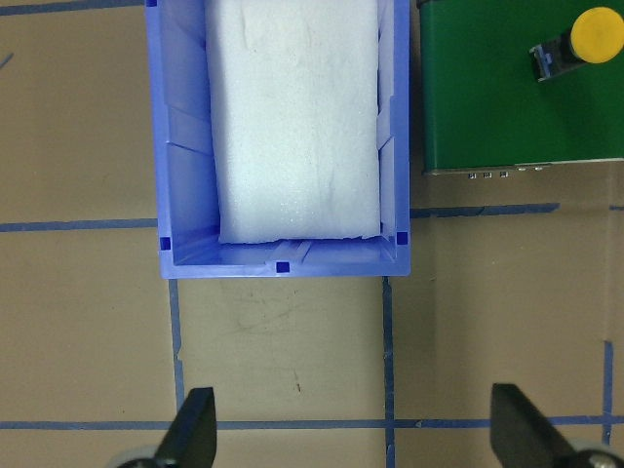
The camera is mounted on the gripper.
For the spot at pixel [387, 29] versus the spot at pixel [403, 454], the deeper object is the spot at pixel [403, 454].
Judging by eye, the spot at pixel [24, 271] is 52 centimetres from the camera.
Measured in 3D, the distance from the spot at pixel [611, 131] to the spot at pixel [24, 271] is 62 centimetres.
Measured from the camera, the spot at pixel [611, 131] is 40 centimetres away.
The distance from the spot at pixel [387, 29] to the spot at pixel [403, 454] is 44 centimetres.
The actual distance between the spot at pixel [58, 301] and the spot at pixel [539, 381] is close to 55 centimetres.
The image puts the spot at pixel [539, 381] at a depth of 50 centimetres.
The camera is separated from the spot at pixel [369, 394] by 51 centimetres.
